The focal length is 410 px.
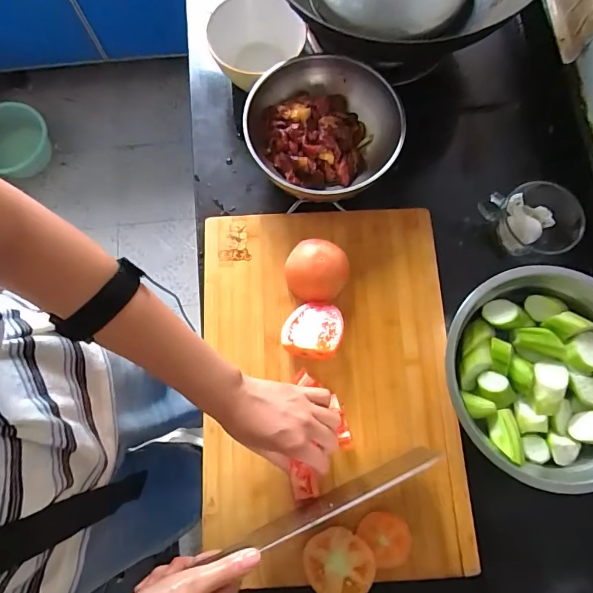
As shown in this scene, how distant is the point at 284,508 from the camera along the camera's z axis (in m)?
0.447

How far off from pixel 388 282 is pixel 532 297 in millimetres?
166

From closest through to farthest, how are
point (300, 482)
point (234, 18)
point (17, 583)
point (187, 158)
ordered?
point (17, 583) → point (300, 482) → point (234, 18) → point (187, 158)

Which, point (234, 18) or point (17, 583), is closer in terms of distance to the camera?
point (17, 583)

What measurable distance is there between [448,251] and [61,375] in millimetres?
588

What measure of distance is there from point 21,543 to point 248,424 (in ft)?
0.625

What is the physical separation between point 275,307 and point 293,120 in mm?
243

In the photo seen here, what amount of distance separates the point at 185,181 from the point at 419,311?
3.775 ft

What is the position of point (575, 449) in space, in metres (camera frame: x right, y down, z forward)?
(0.303, 0.166, 0.446)

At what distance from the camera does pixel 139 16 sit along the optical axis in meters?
1.264

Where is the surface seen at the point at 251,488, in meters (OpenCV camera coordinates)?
(-0.050, 0.213, 0.456)

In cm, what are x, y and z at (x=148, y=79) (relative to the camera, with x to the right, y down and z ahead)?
(-52.5, -76.9, 145.0)

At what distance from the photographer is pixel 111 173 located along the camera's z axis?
147.8 centimetres

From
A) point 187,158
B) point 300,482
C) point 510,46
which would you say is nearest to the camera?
point 300,482

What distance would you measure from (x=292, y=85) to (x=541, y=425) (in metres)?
0.513

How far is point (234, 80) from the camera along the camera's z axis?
0.577 m

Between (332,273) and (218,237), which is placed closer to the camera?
(332,273)

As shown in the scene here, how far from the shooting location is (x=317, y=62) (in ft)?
1.708

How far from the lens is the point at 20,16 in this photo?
1.235 metres

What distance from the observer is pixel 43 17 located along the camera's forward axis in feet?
4.071

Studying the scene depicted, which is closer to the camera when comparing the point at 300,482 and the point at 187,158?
the point at 300,482

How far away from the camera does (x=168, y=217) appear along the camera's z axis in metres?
1.448

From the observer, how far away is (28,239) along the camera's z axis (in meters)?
0.265
